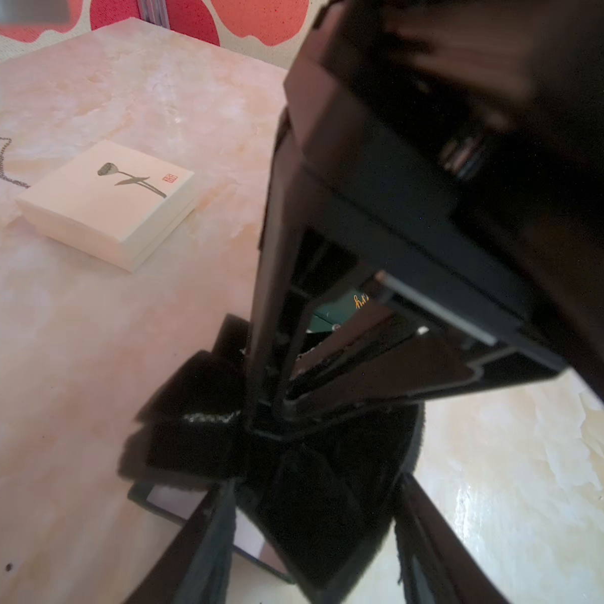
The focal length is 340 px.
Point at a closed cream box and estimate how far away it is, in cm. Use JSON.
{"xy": [107, 202], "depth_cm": 24.6}
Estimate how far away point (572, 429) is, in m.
0.226
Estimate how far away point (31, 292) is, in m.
0.235
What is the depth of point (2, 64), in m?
0.414
